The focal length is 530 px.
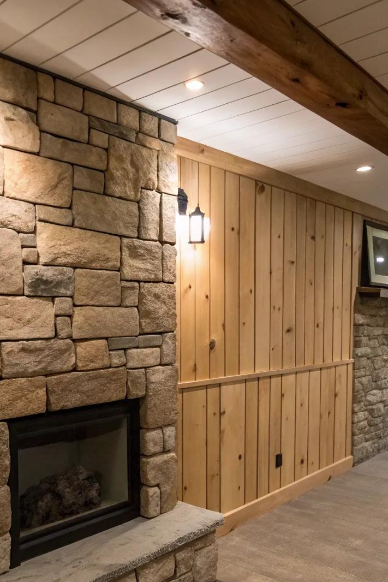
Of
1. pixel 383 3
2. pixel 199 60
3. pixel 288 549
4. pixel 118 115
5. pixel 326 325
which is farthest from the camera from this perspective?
pixel 326 325

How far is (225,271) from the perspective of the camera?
346 centimetres

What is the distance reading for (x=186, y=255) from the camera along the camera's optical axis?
318 cm

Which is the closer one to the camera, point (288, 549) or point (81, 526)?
point (81, 526)

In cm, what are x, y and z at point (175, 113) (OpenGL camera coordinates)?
(-9, 91, -276)

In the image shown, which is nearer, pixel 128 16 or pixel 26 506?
pixel 128 16

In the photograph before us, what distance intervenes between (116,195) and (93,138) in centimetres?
28

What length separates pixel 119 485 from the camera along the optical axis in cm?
268

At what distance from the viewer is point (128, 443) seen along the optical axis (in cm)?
267

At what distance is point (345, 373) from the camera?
15.5ft

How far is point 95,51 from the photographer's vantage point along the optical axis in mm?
2114

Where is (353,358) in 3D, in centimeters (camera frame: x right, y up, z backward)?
(148, -63, -485)

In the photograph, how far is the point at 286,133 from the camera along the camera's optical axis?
3.03 m

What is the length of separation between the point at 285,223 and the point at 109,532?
2.50 meters

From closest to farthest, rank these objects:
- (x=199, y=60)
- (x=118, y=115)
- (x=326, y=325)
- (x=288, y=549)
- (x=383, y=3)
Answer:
(x=383, y=3) → (x=199, y=60) → (x=118, y=115) → (x=288, y=549) → (x=326, y=325)

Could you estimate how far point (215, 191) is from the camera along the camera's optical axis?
3.40 m

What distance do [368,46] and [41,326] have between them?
1.71 meters

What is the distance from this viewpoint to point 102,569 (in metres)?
2.13

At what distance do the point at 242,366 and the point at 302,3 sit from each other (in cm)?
231

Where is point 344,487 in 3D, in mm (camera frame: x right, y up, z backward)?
(1225, -1601, -4206)

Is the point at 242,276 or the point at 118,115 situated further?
the point at 242,276

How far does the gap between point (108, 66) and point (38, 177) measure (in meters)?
0.55

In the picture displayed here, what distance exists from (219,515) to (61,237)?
161 centimetres
